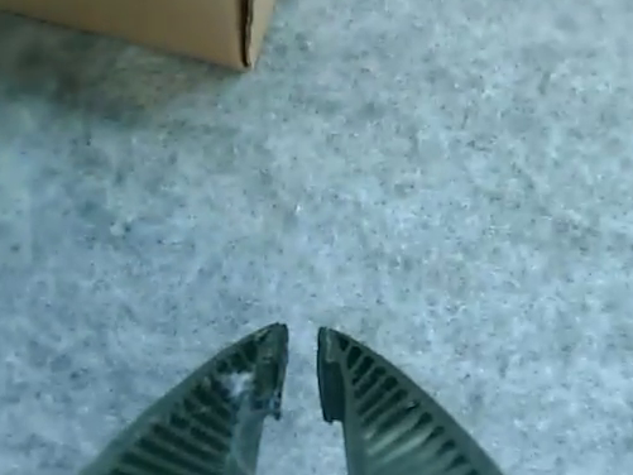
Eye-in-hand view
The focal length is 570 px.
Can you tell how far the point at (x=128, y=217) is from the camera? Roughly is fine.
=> Around 15 cm.
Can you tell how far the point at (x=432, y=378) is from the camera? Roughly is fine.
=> Around 15 cm.
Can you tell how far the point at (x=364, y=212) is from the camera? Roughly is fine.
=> Around 16 cm.
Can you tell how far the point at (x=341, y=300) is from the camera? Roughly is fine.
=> Around 15 cm.
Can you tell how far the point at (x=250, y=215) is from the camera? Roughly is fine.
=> Around 16 cm.
